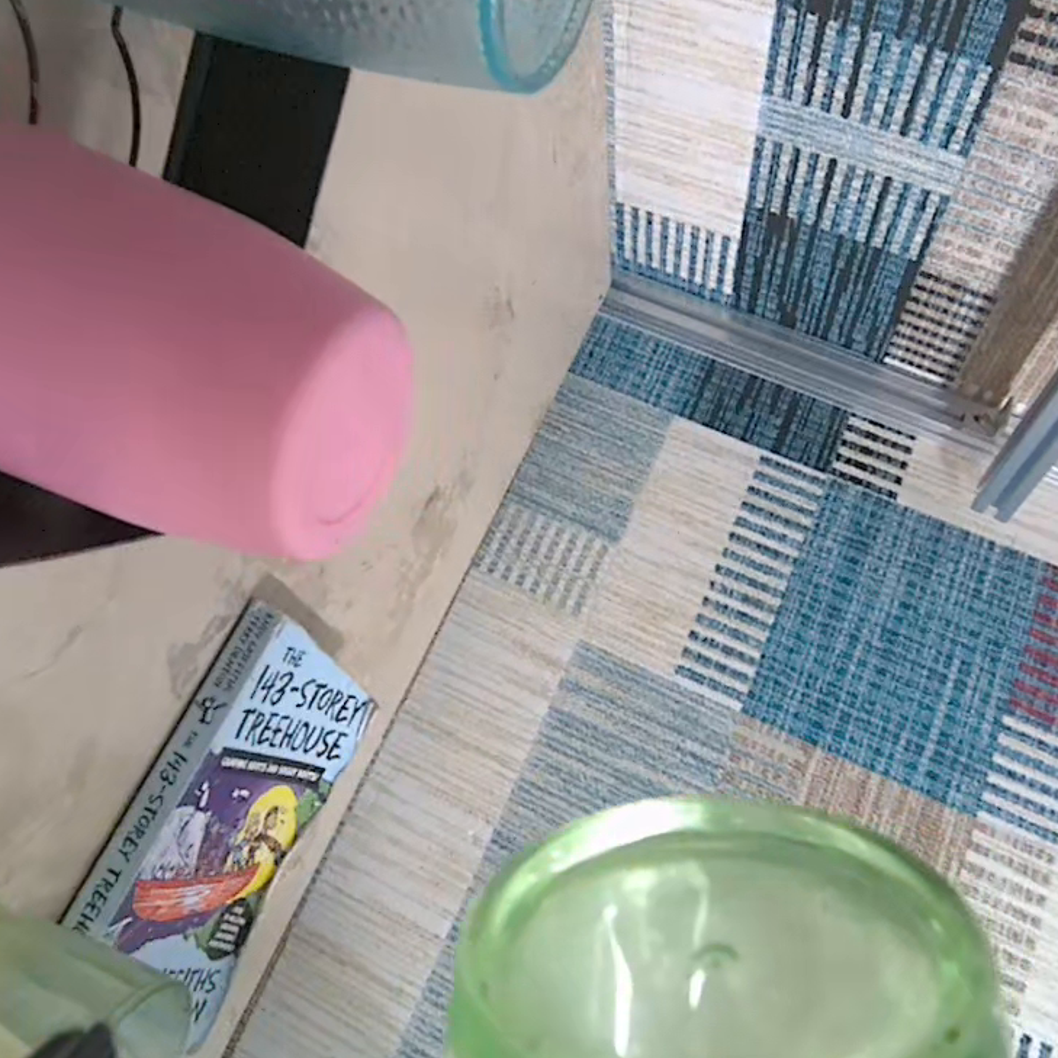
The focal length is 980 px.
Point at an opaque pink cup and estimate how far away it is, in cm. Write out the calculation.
Location: (103, 334)
Edges: (68, 497), (201, 197)
Size in pixels = √((201 - 68)² + (497 - 197)²) = 328 px
Physical size ≈ 6.9 cm
Distance from the camera = focal length × physical size / size in pixels = 980 × 6.9 / 328 = 20.6 cm
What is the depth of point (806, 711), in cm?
78.1
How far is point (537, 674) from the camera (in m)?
0.803
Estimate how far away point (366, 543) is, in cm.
57.0
